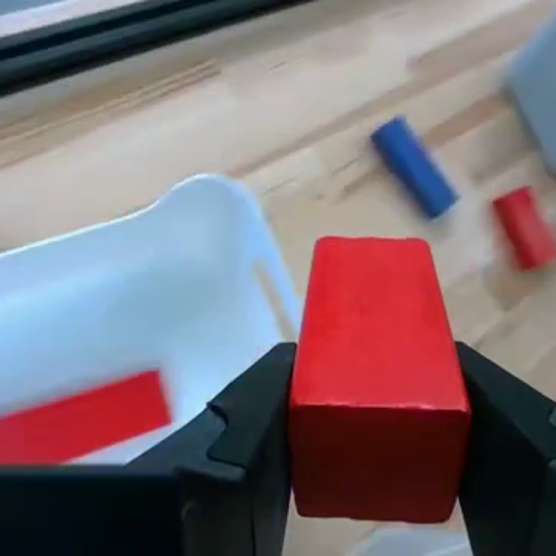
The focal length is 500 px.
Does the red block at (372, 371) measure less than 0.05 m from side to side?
yep
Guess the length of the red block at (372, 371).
0.061 m
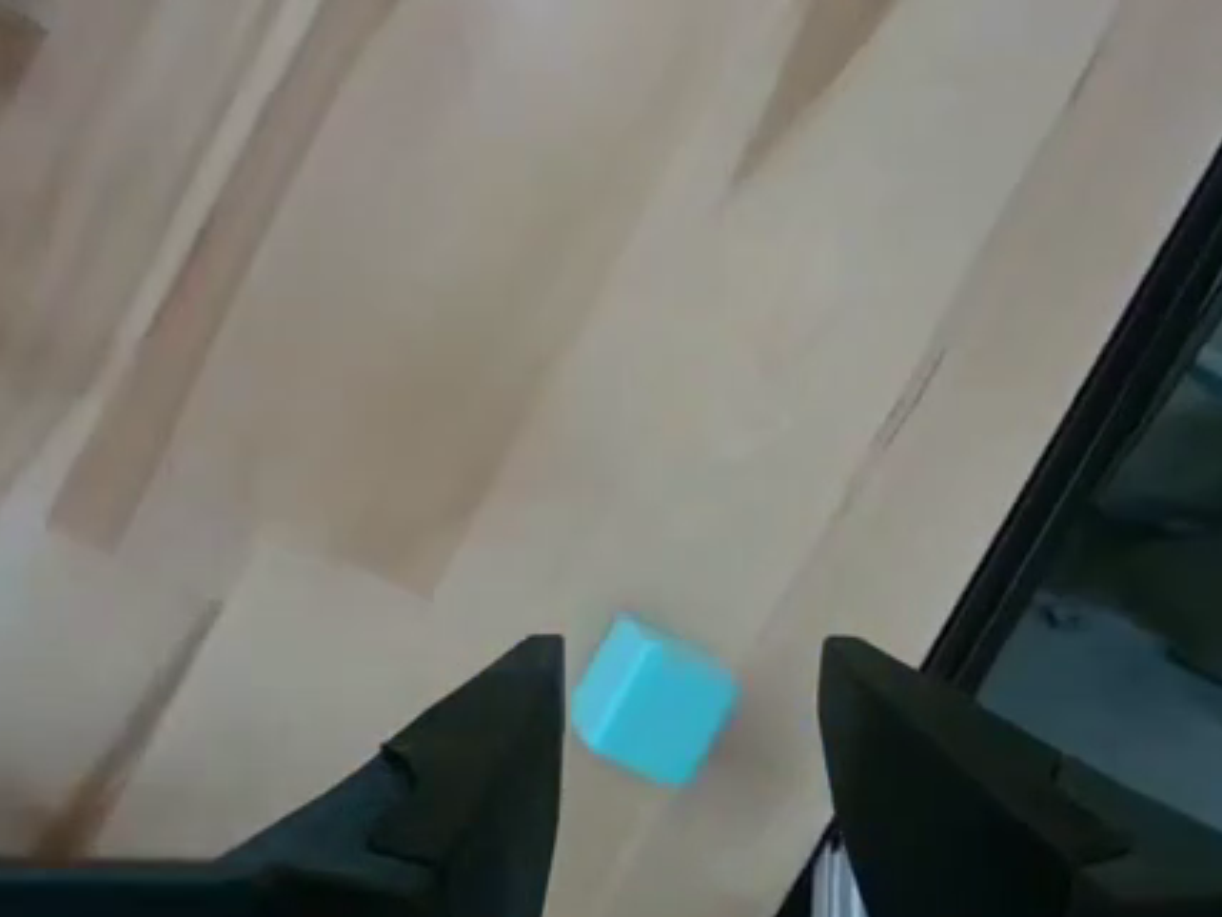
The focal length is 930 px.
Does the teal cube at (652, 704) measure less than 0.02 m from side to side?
nope
